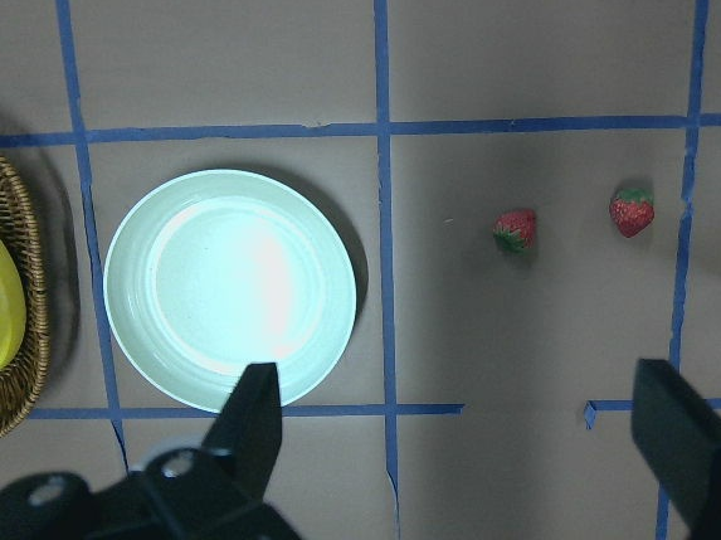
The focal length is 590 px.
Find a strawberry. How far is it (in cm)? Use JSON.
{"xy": [631, 207], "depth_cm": 43.7}
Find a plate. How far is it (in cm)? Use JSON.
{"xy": [228, 272], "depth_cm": 47.3}
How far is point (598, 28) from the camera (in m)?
0.437
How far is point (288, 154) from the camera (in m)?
0.458
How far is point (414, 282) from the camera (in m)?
0.479
